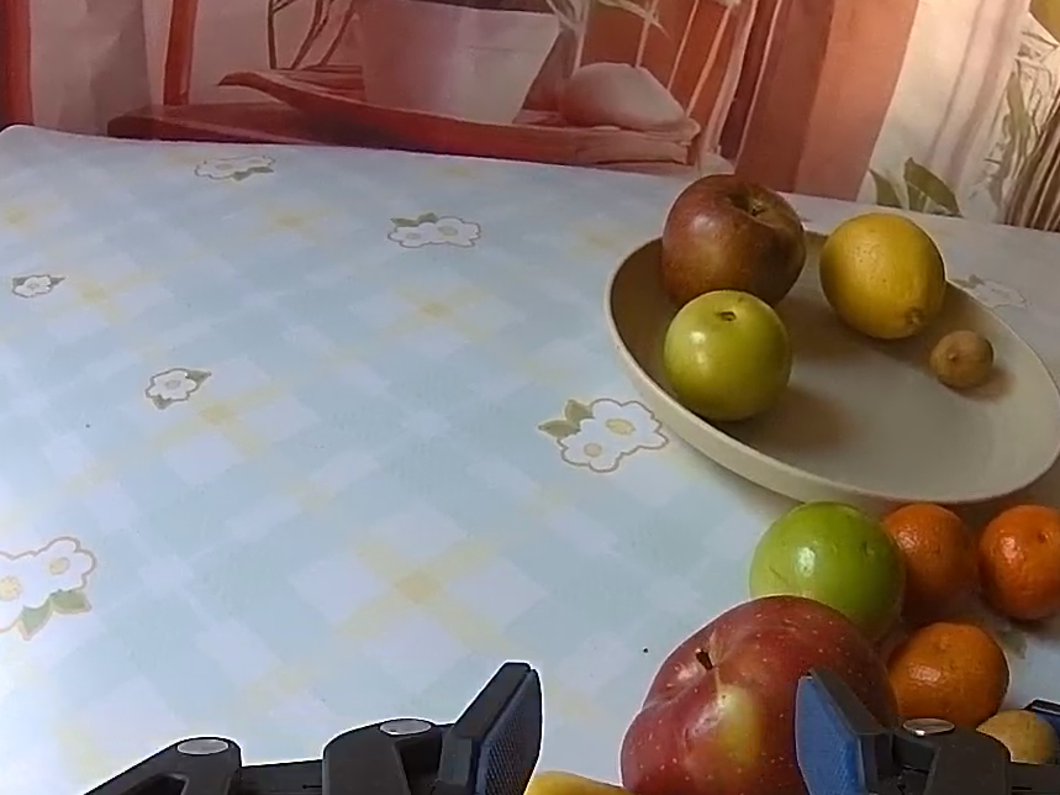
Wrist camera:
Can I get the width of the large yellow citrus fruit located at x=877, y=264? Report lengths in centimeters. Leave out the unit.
5.5
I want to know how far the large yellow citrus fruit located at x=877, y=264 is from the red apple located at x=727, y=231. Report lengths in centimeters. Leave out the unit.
7.3
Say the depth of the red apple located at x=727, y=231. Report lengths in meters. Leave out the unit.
0.357
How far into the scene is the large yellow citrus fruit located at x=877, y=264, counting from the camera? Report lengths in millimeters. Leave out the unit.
386
